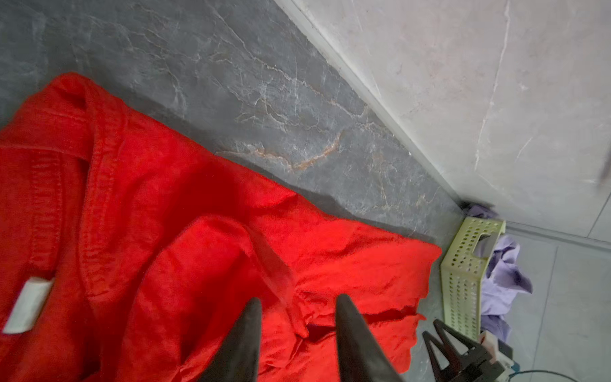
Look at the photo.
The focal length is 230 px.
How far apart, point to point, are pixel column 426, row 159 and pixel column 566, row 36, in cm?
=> 27.6
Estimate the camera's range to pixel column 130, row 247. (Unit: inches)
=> 5.8
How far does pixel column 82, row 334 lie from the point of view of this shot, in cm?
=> 14.1
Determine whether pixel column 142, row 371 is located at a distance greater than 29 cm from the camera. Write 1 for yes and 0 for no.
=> 0
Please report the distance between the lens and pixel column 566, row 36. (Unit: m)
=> 0.183
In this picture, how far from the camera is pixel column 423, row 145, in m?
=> 0.433
